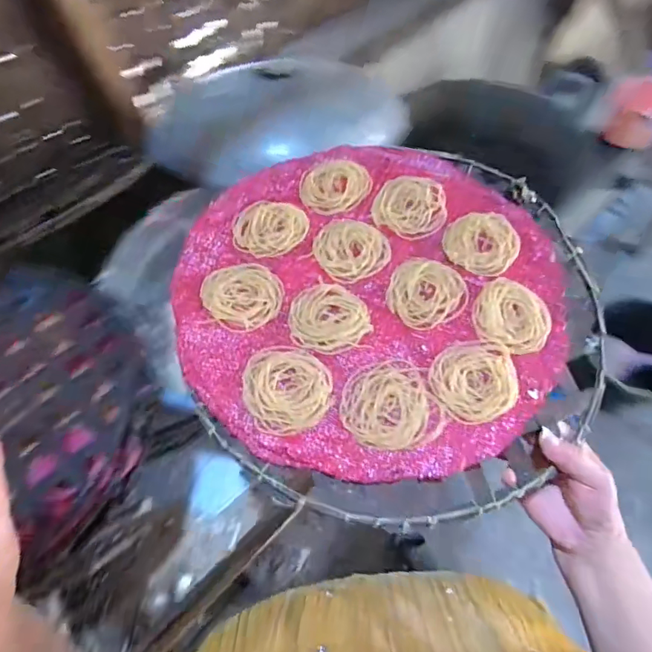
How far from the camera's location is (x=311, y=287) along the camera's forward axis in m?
0.424

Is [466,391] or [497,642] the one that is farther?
[466,391]

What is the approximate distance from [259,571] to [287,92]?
44.30 inches

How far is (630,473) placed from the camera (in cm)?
157.8

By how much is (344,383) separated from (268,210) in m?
0.201

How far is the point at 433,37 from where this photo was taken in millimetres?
1283

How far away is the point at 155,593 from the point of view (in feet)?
1.992

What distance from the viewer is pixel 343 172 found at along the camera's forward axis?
1.599 ft

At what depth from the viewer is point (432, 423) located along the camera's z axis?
0.356m

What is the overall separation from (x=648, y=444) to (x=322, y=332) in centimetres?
157.4

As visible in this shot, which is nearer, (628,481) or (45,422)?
(45,422)

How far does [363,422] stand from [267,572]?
101.7cm

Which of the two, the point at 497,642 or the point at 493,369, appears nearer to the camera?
the point at 497,642

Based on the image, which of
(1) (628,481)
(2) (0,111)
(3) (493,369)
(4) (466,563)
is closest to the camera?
(3) (493,369)

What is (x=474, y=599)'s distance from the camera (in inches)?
13.03

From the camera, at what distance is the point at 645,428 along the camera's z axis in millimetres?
1490

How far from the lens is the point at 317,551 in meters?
1.284

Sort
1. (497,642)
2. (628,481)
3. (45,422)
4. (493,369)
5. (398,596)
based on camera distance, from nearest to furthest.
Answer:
(497,642), (398,596), (493,369), (45,422), (628,481)

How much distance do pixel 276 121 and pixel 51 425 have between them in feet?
1.962

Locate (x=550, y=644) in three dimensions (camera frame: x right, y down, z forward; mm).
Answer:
(137, 195, 280)

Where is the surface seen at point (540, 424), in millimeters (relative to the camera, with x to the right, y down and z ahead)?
(174, 80, 371)

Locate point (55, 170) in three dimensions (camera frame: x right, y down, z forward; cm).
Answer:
(-51.8, -29.8, 87.5)

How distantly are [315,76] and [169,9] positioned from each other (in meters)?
0.325
